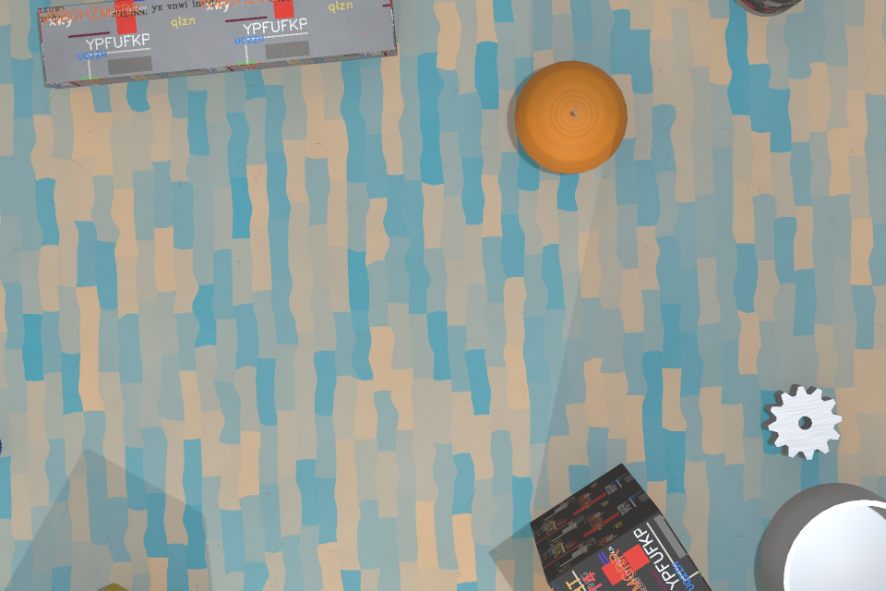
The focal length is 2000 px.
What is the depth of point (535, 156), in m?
1.095
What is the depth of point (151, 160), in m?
1.134
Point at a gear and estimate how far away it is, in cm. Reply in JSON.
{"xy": [813, 424], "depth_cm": 111.6}
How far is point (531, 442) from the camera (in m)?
1.137
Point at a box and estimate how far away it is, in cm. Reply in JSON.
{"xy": [206, 37], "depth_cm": 109.6}
